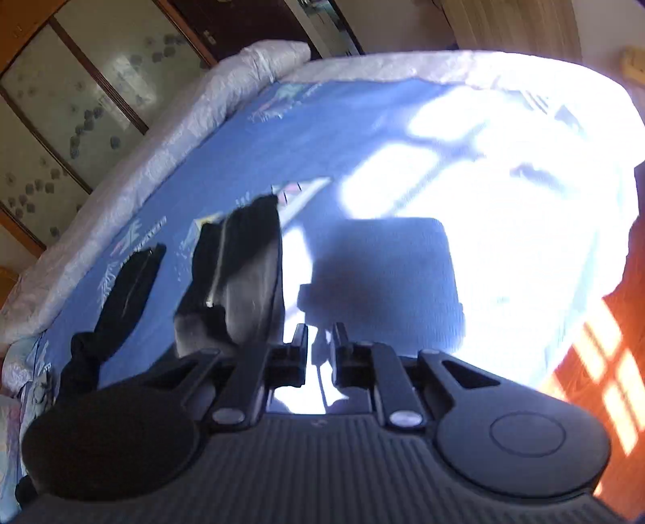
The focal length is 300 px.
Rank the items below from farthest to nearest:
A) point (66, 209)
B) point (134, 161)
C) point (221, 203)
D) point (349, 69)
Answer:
1. point (66, 209)
2. point (134, 161)
3. point (349, 69)
4. point (221, 203)

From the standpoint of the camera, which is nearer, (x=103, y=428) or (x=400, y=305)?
(x=103, y=428)

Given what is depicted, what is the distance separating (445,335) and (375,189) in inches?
6.50

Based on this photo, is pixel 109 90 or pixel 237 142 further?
pixel 109 90

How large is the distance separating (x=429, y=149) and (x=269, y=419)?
0.301 meters

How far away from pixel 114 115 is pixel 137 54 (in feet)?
1.474

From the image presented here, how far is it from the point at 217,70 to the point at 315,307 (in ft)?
2.990

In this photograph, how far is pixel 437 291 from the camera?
0.653 ft

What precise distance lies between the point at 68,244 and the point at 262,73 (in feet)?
3.799

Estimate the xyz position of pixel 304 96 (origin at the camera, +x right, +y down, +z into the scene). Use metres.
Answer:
(-0.035, -0.359, 0.584)

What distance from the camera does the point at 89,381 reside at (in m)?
0.341

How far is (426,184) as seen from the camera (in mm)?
263

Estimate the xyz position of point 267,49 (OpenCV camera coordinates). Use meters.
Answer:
(-0.170, -0.677, 0.779)

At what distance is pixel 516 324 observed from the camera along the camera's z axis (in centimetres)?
15.6

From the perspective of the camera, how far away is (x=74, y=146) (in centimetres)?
148.4

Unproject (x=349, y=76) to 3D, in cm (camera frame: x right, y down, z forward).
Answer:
(5.9, -38.4, 54.0)

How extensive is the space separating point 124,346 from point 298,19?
2.636 m

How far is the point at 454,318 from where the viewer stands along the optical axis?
0.594ft

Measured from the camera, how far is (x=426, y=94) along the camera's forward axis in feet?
1.133

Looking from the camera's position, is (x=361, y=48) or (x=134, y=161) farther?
(x=361, y=48)

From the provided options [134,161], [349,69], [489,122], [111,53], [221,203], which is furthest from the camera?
[111,53]

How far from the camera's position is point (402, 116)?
34.1 centimetres

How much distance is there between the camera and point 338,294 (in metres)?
0.238
